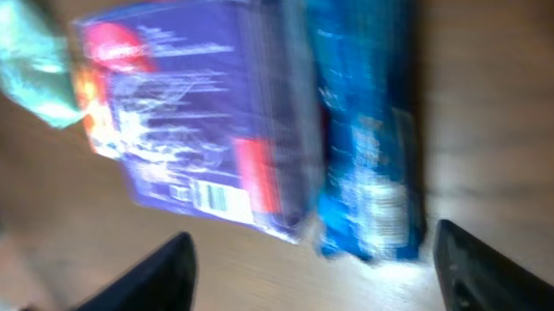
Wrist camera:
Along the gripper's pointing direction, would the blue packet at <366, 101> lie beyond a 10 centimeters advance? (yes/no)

no

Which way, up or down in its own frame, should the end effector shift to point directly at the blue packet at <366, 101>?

up

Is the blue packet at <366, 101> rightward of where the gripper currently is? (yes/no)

yes

